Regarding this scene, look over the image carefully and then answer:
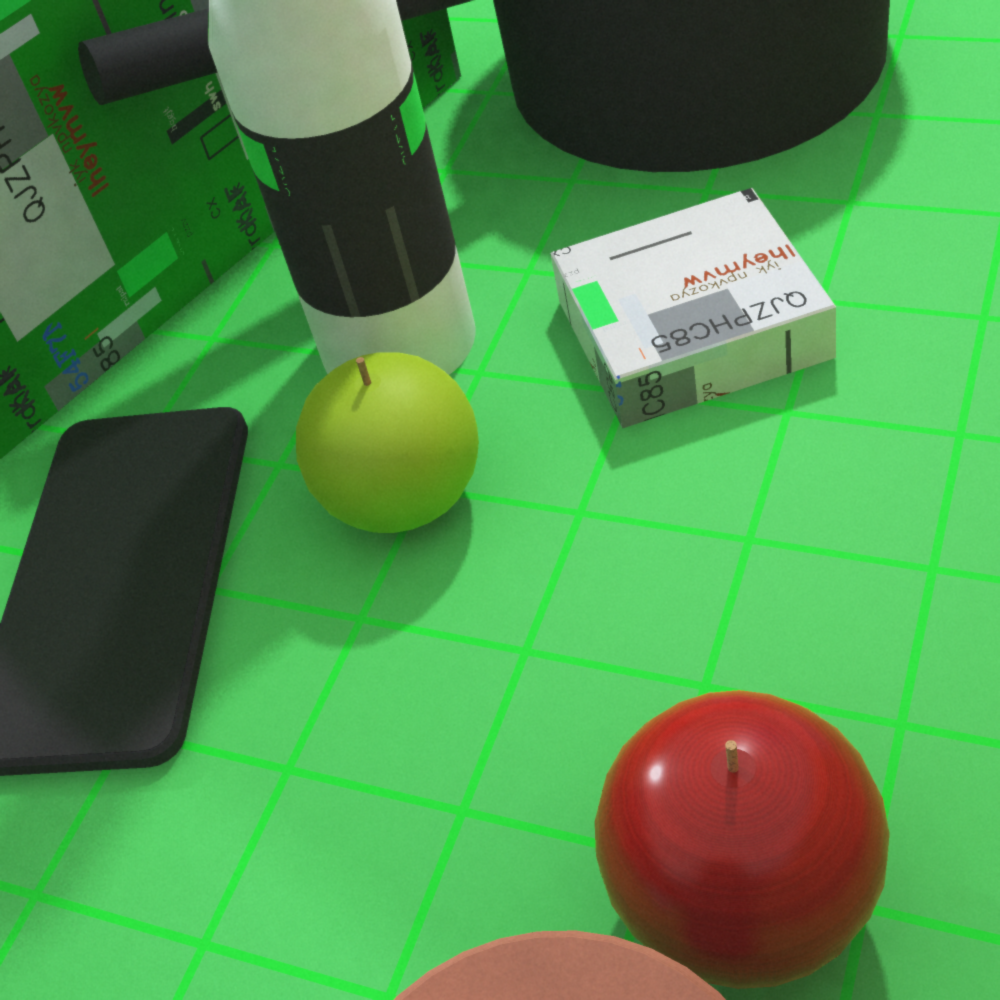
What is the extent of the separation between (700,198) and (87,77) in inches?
9.34

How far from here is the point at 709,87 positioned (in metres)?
0.562

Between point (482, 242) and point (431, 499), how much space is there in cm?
16.1

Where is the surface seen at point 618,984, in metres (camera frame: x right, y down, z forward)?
(0.019, 0.076, 0.228)

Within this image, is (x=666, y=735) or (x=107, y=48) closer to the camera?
(x=666, y=735)

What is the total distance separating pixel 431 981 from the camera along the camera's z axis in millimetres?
233

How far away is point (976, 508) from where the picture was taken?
459 millimetres

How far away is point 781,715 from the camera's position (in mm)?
352

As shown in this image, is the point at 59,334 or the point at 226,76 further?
the point at 59,334

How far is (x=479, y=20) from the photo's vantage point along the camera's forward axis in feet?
2.286

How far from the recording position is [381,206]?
476 mm

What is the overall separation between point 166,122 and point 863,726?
33.5 centimetres

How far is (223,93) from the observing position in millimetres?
563

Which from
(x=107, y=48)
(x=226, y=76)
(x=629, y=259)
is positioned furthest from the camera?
(x=629, y=259)

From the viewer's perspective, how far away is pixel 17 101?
19.48 inches

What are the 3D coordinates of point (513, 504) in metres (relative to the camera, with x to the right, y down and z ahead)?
(0.005, 0.002, 0.493)

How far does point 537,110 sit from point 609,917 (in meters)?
0.356
